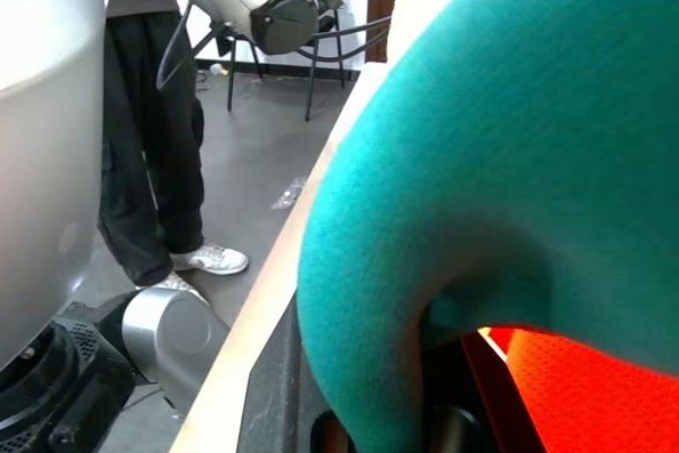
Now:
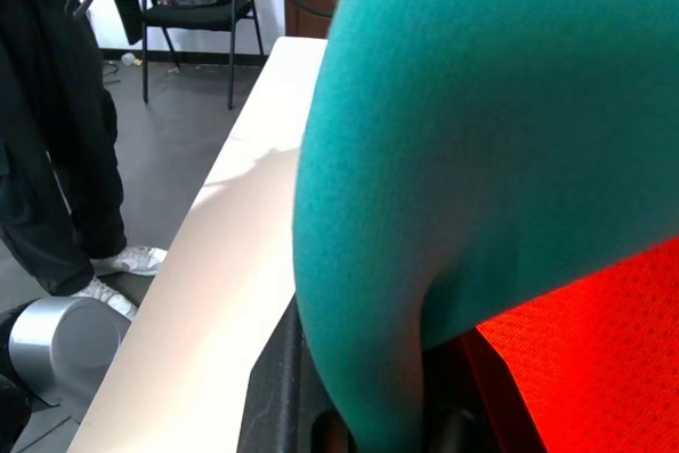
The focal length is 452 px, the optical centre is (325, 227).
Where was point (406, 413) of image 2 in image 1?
on the gripper
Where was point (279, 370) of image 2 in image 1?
on the gripper
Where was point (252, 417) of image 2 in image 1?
on the gripper
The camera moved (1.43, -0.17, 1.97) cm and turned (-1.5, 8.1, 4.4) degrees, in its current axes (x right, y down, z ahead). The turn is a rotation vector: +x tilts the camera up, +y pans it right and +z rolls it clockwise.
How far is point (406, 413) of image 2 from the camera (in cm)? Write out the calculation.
Match in image 1: it moves with the camera, so can't triangulate
Estimated depth ≈ 6.1 cm
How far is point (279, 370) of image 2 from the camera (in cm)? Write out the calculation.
Match in image 1: it moves with the camera, so can't triangulate
Estimated depth ≈ 6.3 cm
